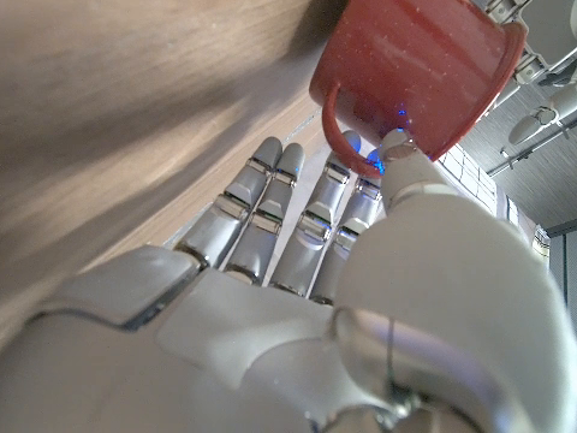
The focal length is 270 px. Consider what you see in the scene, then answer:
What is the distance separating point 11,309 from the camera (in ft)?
0.339

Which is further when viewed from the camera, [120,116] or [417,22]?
[417,22]

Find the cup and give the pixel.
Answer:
[414,72]

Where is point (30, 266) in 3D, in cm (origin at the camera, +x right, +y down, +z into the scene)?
(-8.8, 1.6, 9.5)

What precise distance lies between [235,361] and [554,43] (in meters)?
0.364

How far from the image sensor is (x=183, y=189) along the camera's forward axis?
157 millimetres

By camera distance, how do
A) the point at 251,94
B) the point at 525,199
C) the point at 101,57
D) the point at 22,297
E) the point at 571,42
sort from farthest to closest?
the point at 525,199 → the point at 571,42 → the point at 251,94 → the point at 22,297 → the point at 101,57

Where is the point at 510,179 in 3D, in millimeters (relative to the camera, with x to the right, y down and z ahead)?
(1662, -252, 1945)

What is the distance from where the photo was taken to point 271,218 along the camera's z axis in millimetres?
124

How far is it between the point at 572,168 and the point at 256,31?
2486mm

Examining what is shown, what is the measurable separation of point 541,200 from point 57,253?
266.2 cm

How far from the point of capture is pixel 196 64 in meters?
0.092

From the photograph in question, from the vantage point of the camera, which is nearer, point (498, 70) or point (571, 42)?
point (498, 70)

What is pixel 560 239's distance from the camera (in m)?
1.892

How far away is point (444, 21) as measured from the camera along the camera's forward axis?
4.53 inches

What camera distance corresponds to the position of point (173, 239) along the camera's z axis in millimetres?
210

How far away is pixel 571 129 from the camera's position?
1605mm

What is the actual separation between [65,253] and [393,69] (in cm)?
15.4
